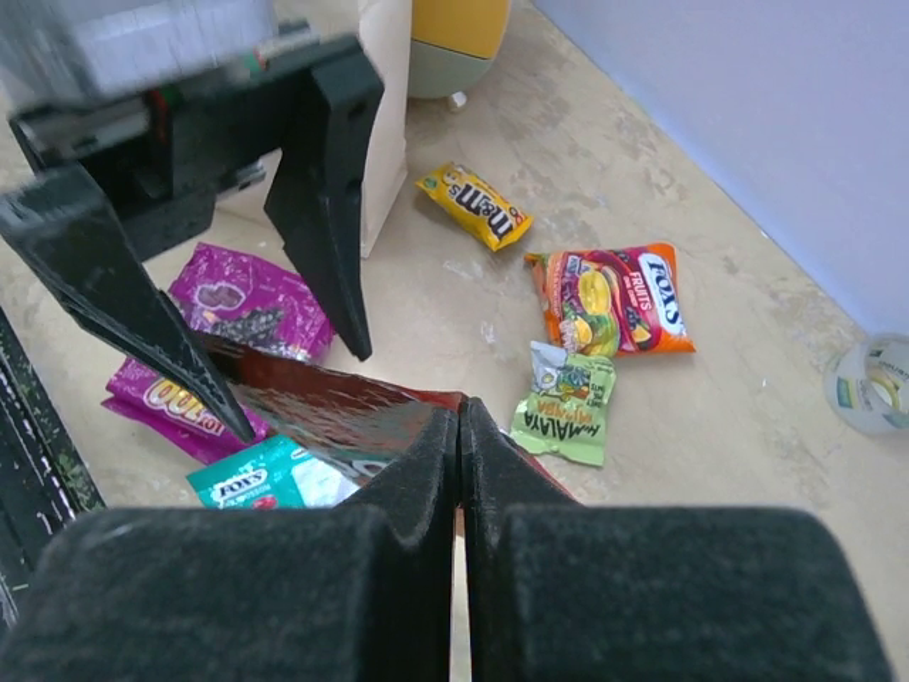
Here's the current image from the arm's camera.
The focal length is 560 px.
The range from the camera to the orange-red packet located at x=611, y=301 is fifty-three centimetres.
In reality, the orange-red packet located at x=611, y=301 is thirteen centimetres wide.
